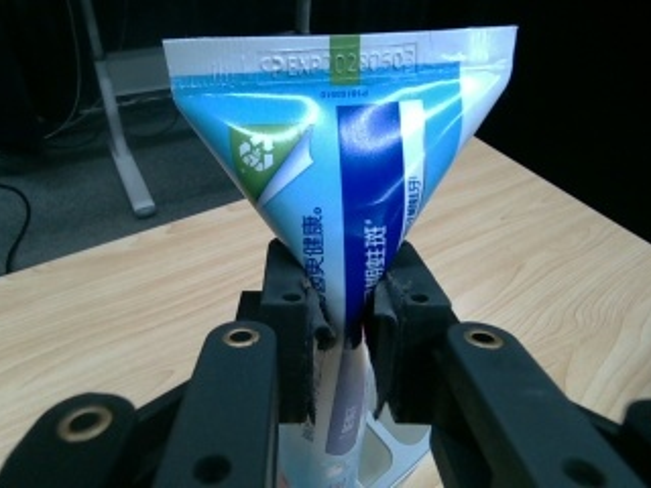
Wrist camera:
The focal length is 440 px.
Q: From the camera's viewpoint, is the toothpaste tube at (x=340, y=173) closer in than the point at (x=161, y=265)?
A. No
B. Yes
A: B. Yes
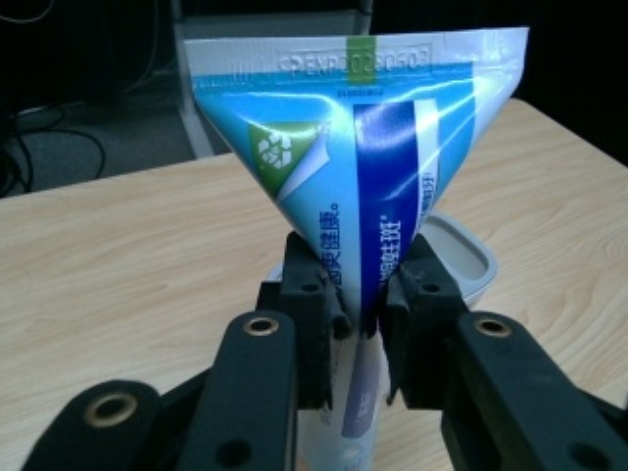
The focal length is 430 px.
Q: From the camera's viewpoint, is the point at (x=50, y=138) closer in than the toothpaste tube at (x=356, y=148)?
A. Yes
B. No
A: B. No
